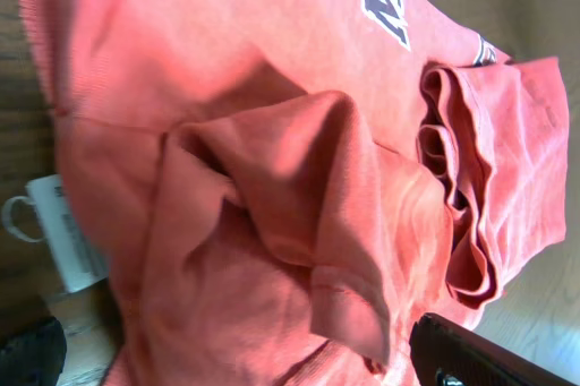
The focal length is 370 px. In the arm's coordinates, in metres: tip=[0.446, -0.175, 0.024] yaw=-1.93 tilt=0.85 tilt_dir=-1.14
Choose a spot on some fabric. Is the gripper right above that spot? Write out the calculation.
Fabric: at (312, 168)
Spot straight below the gripper: (217, 328)
Error right in the image: about 0.027 m
Error up in the image: about 0.047 m
Image right, in the arm's axes = (cos(yaw), sin(yaw)) = (cos(-1.93), sin(-1.93)) = (-0.352, -0.936)
Image up, in the arm's axes = (-sin(yaw), cos(yaw)) = (0.936, -0.352)
Move = error right * image right + error up * image up = 0.027 * (-0.352, -0.936) + 0.047 * (0.936, -0.352) = (0.034, -0.042) m
Target = tip + move = (0.446, -0.175) + (0.034, -0.042) = (0.480, -0.217) m
Distance to move = sqrt(0.034^2 + (-0.042)^2) = 0.054 m
Lined up (within 0.02 m)? 0.054 >= 0.02, so no
